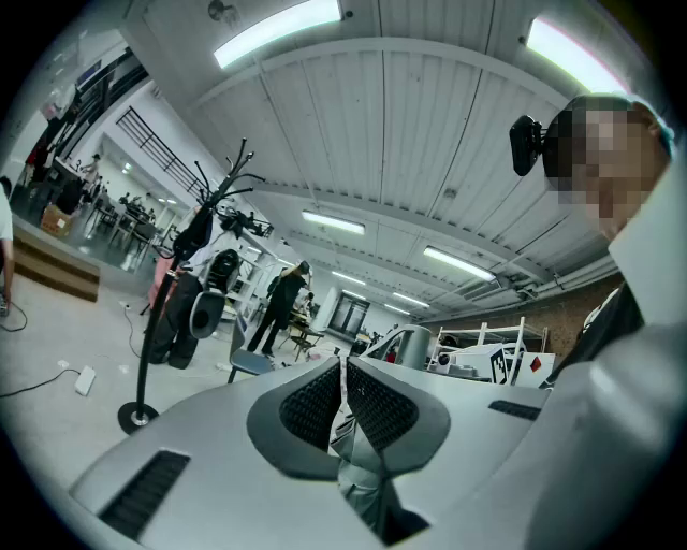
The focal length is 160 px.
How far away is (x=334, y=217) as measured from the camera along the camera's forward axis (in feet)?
8.330

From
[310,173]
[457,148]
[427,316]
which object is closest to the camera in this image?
[457,148]

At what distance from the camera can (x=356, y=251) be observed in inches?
165.44

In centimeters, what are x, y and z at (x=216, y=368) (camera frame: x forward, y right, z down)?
(148.7, -149.0, 109.4)

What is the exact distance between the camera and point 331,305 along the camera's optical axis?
4768mm

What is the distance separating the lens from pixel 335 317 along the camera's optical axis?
16.211 feet

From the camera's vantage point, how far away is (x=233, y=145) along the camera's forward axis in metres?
1.985

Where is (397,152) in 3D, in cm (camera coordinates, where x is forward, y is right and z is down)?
(143.2, 58.7, -132.5)

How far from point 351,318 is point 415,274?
2307mm

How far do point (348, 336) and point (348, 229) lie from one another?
11.229ft

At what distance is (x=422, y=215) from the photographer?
2129mm

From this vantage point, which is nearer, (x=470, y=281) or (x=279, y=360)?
(x=279, y=360)

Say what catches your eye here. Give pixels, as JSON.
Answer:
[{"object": "umbrella", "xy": [346, 425]}, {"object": "coat rack", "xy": [156, 324]}]

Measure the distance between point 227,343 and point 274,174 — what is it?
9.841 feet

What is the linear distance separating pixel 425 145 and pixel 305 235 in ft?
12.305

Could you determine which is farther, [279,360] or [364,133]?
[279,360]

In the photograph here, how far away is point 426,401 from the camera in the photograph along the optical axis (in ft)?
0.183

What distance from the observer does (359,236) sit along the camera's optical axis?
3.487 m
